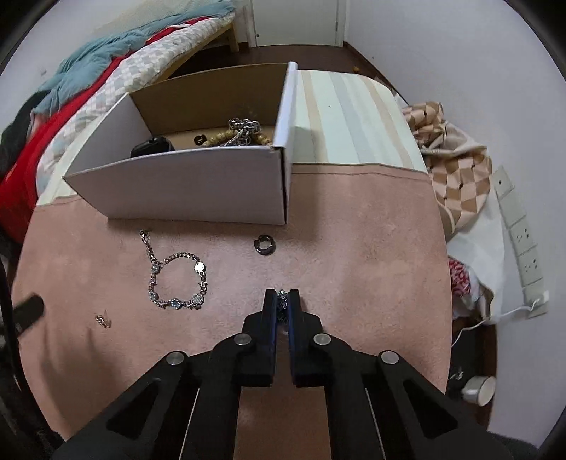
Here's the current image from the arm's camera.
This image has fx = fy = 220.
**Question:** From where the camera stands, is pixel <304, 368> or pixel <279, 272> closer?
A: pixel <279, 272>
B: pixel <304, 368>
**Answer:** B: pixel <304, 368>

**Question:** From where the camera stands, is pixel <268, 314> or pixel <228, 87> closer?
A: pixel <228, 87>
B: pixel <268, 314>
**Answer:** B: pixel <268, 314>

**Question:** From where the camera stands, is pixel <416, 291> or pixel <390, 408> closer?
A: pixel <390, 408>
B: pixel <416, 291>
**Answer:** A: pixel <390, 408>

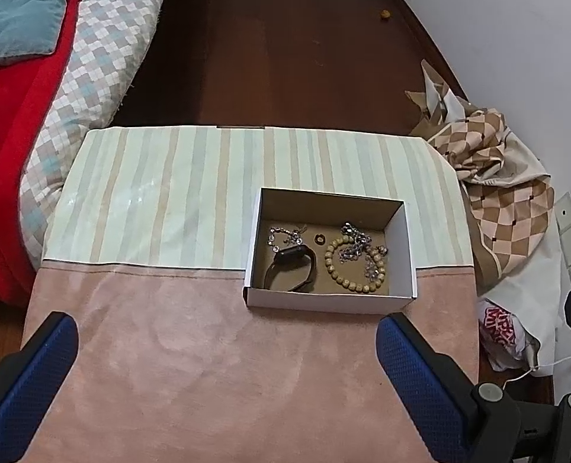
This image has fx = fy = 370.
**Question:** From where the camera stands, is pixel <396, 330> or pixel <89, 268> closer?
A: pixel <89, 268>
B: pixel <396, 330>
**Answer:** B: pixel <396, 330>

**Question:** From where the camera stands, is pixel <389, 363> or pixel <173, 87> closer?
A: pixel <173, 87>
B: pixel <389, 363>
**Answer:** B: pixel <389, 363>

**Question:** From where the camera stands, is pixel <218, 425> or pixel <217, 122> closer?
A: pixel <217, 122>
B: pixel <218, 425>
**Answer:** B: pixel <218, 425>

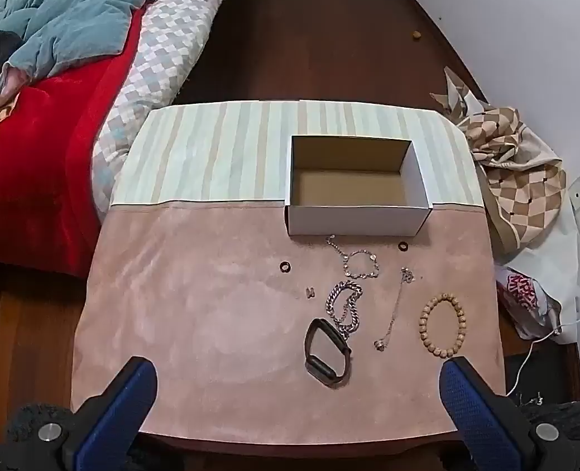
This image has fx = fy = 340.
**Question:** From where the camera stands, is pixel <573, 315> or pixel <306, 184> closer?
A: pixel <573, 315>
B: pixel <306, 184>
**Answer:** B: pixel <306, 184>

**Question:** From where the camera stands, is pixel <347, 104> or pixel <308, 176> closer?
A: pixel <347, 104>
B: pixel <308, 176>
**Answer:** B: pixel <308, 176>

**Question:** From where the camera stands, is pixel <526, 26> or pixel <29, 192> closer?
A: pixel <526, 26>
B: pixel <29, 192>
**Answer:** B: pixel <29, 192>

